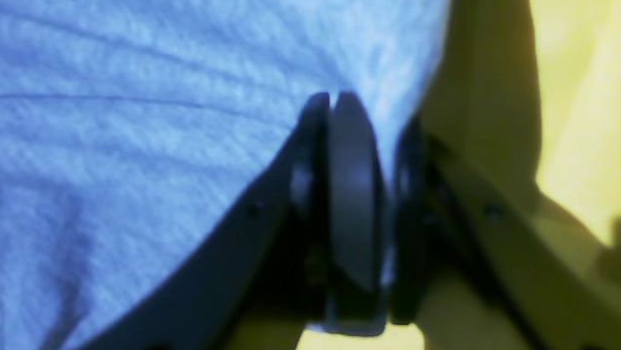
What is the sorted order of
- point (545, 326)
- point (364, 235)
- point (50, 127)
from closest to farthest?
point (545, 326) → point (364, 235) → point (50, 127)

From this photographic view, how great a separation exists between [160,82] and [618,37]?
0.131 meters

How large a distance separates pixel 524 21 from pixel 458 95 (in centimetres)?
2.8

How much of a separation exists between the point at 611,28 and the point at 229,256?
126 millimetres

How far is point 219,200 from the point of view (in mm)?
161

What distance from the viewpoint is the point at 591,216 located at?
148 millimetres

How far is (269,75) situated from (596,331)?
10.8cm

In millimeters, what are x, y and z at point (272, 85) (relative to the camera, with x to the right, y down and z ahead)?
(-10, -24, 148)

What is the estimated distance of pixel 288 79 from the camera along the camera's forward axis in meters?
0.145

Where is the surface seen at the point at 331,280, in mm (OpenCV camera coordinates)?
(4, 19, 98)

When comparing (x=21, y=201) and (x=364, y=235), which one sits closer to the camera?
(x=364, y=235)

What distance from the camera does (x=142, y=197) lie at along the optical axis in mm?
173

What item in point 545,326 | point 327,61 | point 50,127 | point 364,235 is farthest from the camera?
point 50,127

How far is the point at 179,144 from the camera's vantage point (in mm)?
163

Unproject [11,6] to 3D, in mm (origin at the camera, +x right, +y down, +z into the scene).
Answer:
(-94, -54, 183)

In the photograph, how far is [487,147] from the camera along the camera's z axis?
0.512 feet

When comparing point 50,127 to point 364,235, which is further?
point 50,127

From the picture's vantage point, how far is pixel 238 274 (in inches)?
2.90

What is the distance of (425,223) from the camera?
9.4 cm

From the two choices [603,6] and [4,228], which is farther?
[4,228]

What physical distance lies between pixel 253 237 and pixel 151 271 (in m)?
0.105

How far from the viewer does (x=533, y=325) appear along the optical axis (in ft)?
0.202

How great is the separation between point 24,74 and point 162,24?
5.5cm
